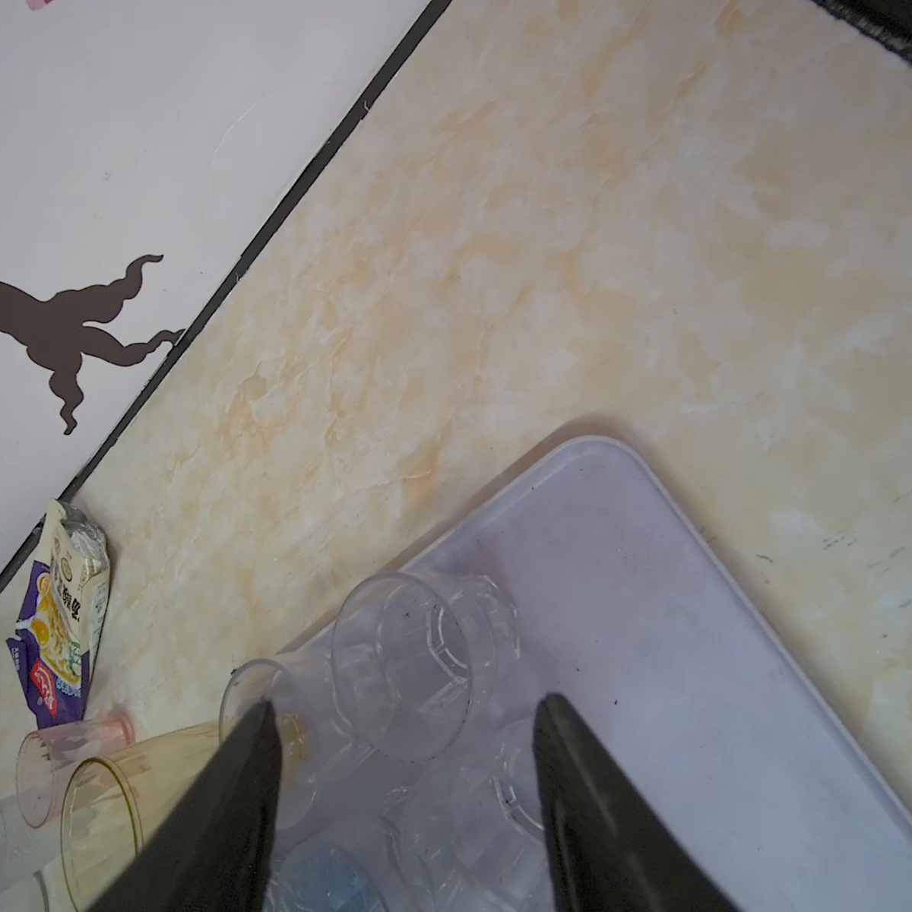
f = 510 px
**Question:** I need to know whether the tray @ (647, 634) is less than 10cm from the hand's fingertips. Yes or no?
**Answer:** No.

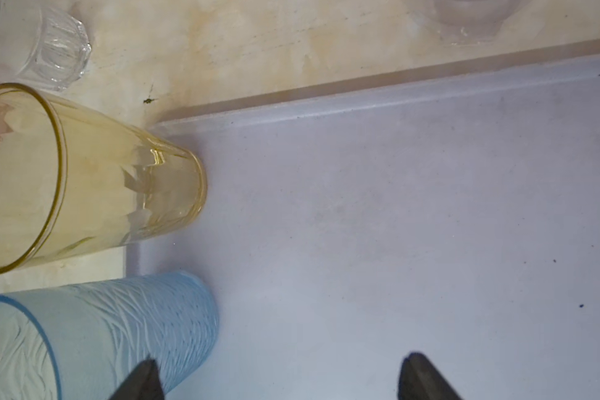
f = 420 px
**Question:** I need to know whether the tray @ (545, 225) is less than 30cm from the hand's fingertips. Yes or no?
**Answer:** Yes.

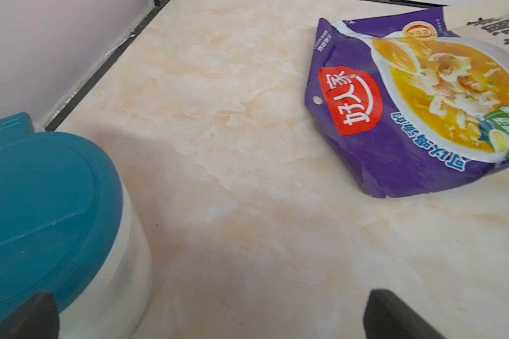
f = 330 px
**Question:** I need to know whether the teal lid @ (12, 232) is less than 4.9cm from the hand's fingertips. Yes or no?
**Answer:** No.

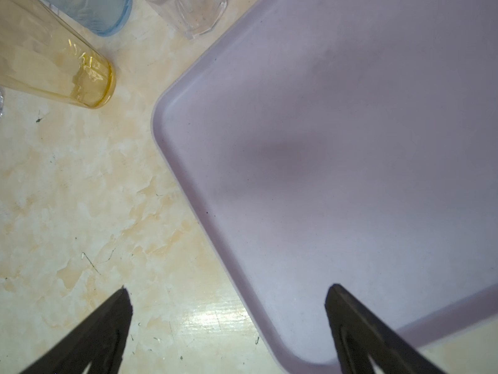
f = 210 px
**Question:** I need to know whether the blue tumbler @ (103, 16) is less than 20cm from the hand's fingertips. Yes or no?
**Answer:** No.

